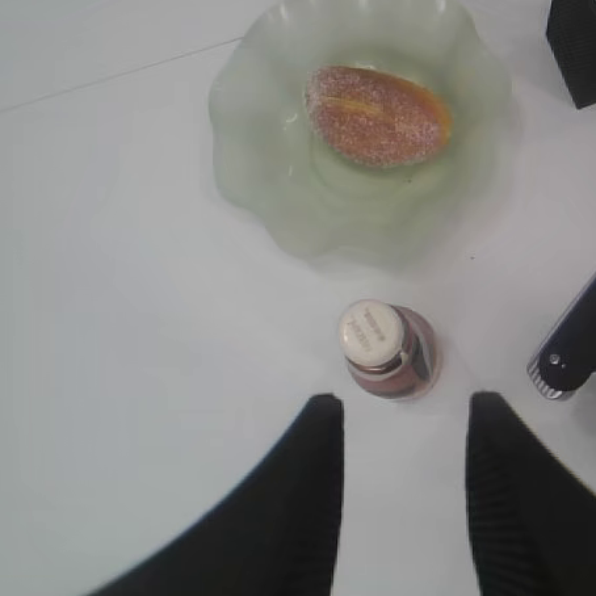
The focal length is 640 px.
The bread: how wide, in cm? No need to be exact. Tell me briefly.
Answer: 7 centimeters or so.
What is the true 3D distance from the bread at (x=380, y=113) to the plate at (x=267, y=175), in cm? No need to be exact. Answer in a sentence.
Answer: I get 10 centimeters.
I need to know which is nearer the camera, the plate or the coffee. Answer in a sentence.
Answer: It looks like the coffee is nearer.
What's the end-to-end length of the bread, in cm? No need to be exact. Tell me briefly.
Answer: 11 centimeters, roughly.
